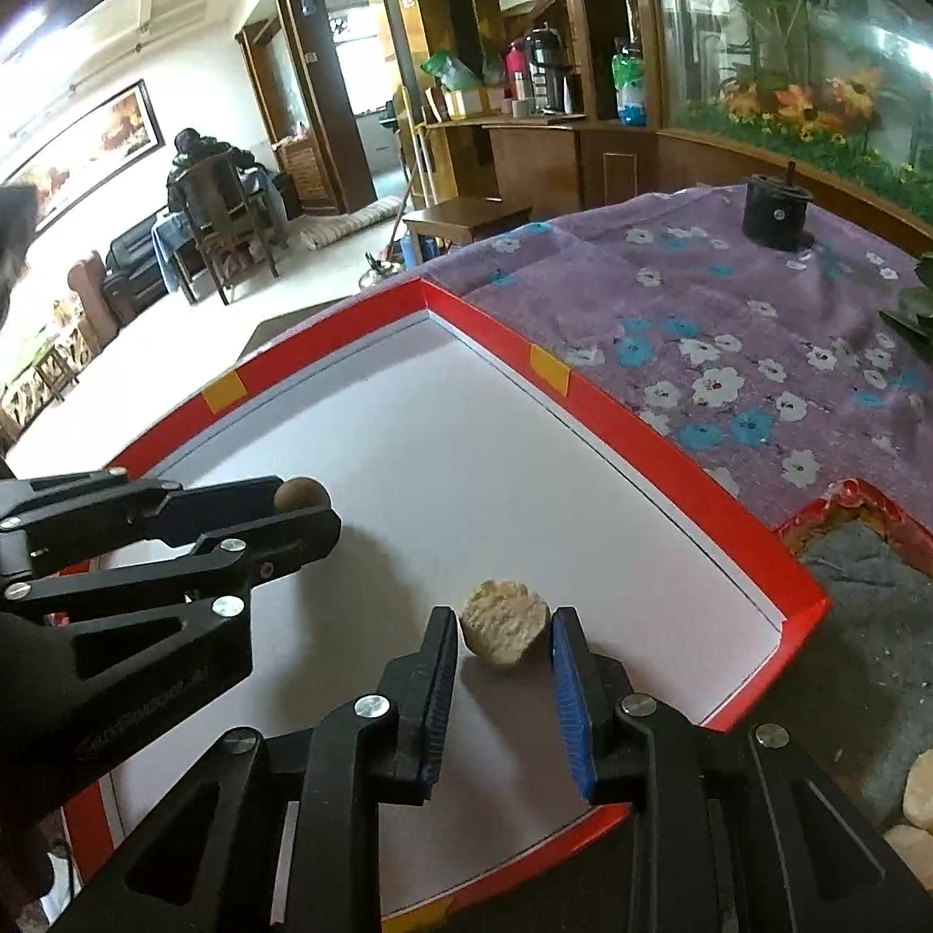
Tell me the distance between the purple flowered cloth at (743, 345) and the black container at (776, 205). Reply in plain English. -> Straight line: 20.6 centimetres.
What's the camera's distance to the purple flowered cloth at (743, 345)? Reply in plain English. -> Close to 20.5 centimetres.
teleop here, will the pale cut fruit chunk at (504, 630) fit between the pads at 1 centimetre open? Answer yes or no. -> No
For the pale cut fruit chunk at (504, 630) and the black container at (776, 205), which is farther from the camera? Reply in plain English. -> The black container, by depth.
